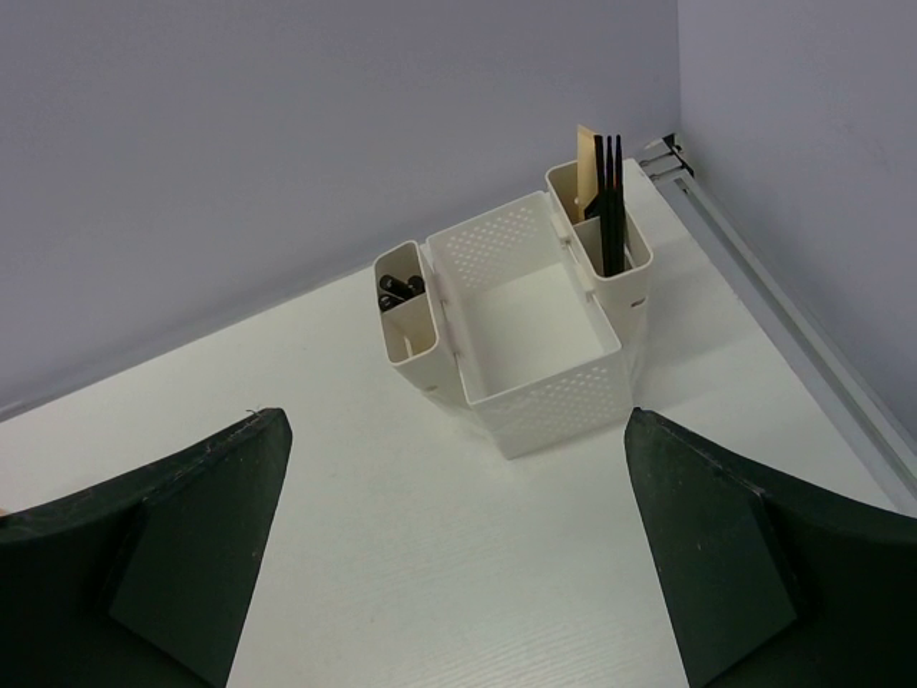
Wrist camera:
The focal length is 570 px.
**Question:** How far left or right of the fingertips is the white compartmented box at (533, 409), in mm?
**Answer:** right 60 millimetres

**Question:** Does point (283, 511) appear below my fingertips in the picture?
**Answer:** yep

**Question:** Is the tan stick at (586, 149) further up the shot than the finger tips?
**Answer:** yep

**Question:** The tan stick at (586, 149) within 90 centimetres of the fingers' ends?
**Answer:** yep

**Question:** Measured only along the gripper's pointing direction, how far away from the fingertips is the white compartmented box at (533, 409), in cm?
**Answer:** 16.2 centimetres

